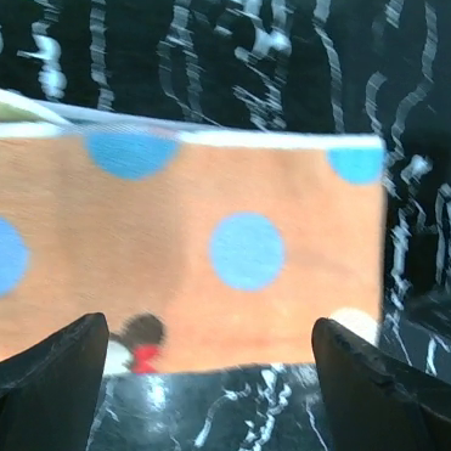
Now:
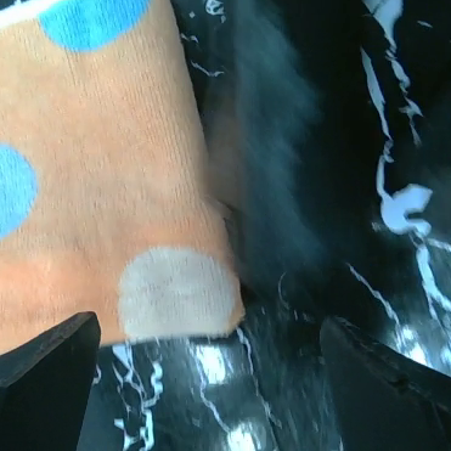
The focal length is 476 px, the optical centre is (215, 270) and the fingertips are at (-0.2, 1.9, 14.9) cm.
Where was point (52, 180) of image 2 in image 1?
[297, 253]
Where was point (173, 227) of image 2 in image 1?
[360, 301]
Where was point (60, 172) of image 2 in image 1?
[303, 249]
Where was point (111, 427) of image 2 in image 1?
[241, 425]
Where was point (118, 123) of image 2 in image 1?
[349, 230]
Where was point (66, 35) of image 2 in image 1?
[342, 168]
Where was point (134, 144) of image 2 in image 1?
[355, 244]
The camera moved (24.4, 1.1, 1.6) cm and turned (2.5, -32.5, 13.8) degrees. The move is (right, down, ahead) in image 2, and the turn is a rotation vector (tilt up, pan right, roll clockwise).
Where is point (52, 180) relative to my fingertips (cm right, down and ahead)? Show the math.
Match in image 1: (297, 253)
Lens distortion: small
Without the rotation = (297, 253) rotated by (-2.5, 32.5, -13.8) degrees = (637, 206)
Shift in x = 637 − 52 = 585 px
Pixels from centre = 637 − 215 = 422 px
Depth = (focal length × move right − pixels from centre × move ahead) / shift = (476 × 24.4 − 422 × 1.6) / 585 = (11614.4 − 675.2) / 585 = 10939.2 / 585 = 18.7 cm
Right of the camera = (x − centre x) × depth / focal length = (52 − 215) × 18.7 / 476 = -6.4 cm
Down from the camera = (y − centre y) × depth / focal length = (180 − 270) × 18.7 / 476 = -3.5 cm
From the fingertips = (right, down, depth) − fingertips = (-6.4, -3.5, 18.7) − (-0.2, 1.9, 14.9) = (-6.2, -5.4, 3.8) cm
Between the fingers? no
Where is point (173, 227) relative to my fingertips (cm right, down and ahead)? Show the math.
Match in image 1: (360, 301)
Lens distortion: small
Without the rotation = (360, 301) rotated by (-2.5, 32.5, -13.8) degrees = (778, 246)
Shift in x = 778 − 173 = 605 px
Pixels from centre = 778 − 215 = 563 px
Depth = (focal length × move right − pixels from centre × move ahead) / shift = (476 × 24.4 − 563 × 1.6) / 605 = (11614.4 − 900.8) / 605 = 10713.6 / 605 = 17.7 cm
Right of the camera = (x − centre x) × depth / focal length = (173 − 215) × 17.7 / 476 = -1.6 cm
Down from the camera = (y − centre y) × depth / focal length = (227 − 270) × 17.7 / 476 = -1.6 cm
From the fingertips = (right, down, depth) − fingertips = (-1.6, -1.6, 17.7) − (-0.2, 1.9, 14.9) = (-1.4, -3.5, 2.8) cm
Between the fingers? no
